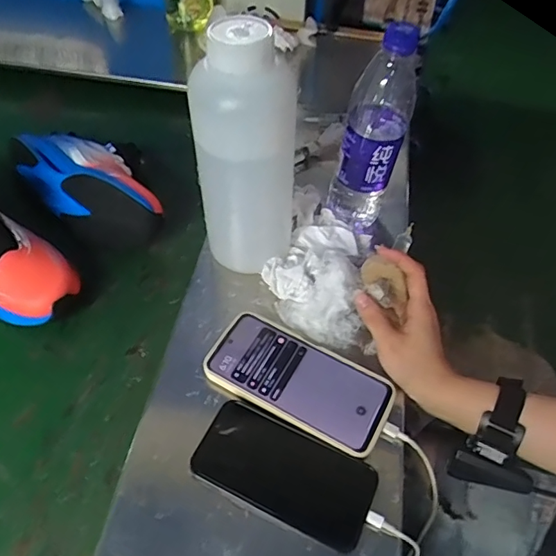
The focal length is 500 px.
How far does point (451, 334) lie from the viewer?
1435mm

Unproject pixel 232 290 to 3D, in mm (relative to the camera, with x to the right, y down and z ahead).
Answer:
(-50, 14, 550)

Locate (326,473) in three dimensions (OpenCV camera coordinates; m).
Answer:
(0.041, 0.165, 0.427)

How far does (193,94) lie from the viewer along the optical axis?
1.360ft

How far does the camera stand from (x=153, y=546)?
15.51 inches

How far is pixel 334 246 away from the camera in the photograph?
0.57 meters

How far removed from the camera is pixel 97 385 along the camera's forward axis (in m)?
0.51

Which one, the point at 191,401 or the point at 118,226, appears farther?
the point at 118,226

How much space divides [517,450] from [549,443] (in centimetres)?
2.9

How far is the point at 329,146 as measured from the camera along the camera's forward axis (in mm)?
682

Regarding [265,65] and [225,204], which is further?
[225,204]

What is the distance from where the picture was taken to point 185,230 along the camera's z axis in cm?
64.9

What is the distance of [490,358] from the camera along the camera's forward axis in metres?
1.39

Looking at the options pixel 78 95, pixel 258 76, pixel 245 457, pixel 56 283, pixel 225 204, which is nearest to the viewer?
pixel 258 76

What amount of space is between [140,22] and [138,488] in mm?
787

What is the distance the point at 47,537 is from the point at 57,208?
0.38 m

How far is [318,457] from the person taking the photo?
434mm

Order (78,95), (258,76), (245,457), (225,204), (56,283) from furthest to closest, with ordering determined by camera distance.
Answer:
1. (78,95)
2. (56,283)
3. (225,204)
4. (245,457)
5. (258,76)

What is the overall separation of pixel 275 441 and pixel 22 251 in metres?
0.34

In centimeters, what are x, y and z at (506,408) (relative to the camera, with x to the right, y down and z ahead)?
(20.1, 11.4, 44.2)

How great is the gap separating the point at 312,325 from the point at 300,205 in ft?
0.49

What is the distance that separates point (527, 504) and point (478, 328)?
39.63 inches
